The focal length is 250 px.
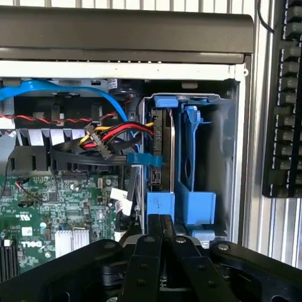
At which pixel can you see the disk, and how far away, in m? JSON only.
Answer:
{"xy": [164, 154], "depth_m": 0.196}

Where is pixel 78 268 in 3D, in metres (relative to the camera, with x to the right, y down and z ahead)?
(-0.026, 0.042, 0.086)

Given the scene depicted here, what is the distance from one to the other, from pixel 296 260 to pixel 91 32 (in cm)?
43.3

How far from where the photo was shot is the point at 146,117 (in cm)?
19.4

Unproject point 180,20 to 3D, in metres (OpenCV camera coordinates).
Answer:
(0.020, -0.090, 0.172)

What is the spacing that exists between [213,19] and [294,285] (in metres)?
0.166

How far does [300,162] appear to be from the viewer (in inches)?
13.12

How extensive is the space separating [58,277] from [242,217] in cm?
15.1

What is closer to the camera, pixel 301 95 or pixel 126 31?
pixel 126 31

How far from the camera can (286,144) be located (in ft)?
1.079

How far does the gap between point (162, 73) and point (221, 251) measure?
118mm

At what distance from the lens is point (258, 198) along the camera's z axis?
0.373 m

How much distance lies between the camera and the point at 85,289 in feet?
0.299

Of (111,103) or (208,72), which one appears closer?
(208,72)

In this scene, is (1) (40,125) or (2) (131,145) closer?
(2) (131,145)

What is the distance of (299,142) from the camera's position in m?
0.334

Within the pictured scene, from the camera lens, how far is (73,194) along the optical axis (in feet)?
1.064

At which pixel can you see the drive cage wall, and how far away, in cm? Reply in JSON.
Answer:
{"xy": [226, 164], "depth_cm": 21.2}

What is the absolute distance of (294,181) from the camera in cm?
33.9
